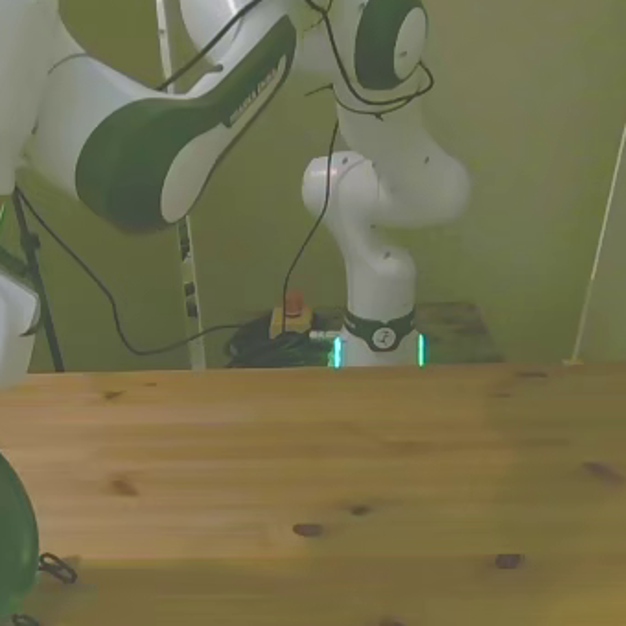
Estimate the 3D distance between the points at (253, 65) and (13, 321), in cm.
27.0
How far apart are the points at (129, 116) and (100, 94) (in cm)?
3.0
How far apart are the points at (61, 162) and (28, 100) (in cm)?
5.1
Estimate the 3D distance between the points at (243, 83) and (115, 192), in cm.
14.5
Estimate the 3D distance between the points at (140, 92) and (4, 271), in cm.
15.4
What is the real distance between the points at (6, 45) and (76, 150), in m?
0.078
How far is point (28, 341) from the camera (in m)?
0.512
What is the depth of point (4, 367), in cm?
50.1
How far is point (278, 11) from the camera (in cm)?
59.0
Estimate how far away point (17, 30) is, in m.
0.430
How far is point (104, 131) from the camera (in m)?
0.482
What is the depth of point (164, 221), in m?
0.523
